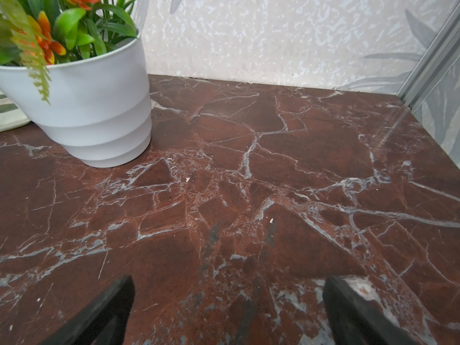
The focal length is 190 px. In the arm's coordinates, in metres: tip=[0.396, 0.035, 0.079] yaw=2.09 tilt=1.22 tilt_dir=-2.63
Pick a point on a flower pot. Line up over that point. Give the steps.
Flower pot: at (96, 115)
Spot straight below the gripper: (221, 314)
Error right in the image ~ -0.112 m
Error up in the image ~ 0.125 m
Image right, in the arm's axes = (cos(yaw), sin(yaw)) = (cos(2.09), sin(2.09)) = (-0.496, 0.868)
Image up, in the arm's axes = (-sin(yaw), cos(yaw)) = (-0.868, -0.496)
Move = error right * image right + error up * image up = -0.112 * (-0.496, 0.868) + 0.125 * (-0.868, -0.496) = (-0.053, -0.159) m
Goal = tip + move = (0.396, 0.035) + (-0.053, -0.159) = (0.343, -0.124) m
Distance to move = sqrt((-0.053)**2 + (-0.159)**2) = 0.168 m
Lined up before the move (within 0.02 m)? 0.168 >= 0.02, so no
